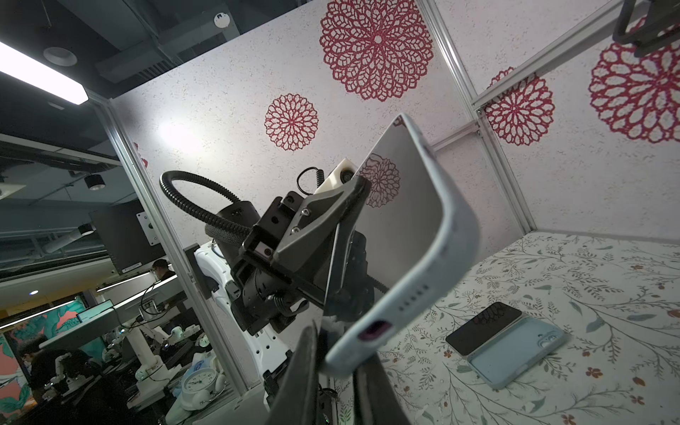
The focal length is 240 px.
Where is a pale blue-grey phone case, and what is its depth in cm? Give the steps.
Position in the image: (530, 338)
Edges: (479, 376), (549, 323)
Apparent size = √((549 − 479)² + (376 − 323)²) = 88 px
Actual size ≈ 15.1 cm
Depth = focal length × actual size / apparent size = 240 × 15.1 / 88 = 41.2 cm
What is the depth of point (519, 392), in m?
0.346
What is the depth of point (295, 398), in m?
0.063
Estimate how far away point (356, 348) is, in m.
0.070
